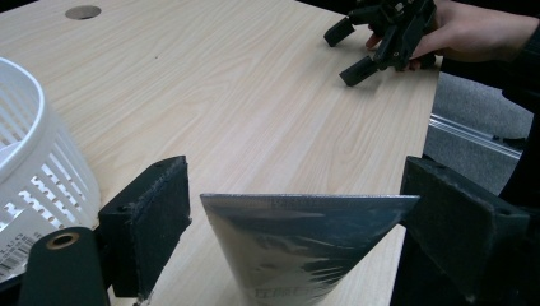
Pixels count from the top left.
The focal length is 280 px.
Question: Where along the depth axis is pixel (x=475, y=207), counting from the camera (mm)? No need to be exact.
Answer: 67 mm

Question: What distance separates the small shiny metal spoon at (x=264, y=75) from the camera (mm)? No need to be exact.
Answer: No small shiny metal spoon in view, so I can't say.

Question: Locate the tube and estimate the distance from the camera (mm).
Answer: (x=299, y=255), 74 mm

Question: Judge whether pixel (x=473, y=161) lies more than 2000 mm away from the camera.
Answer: no

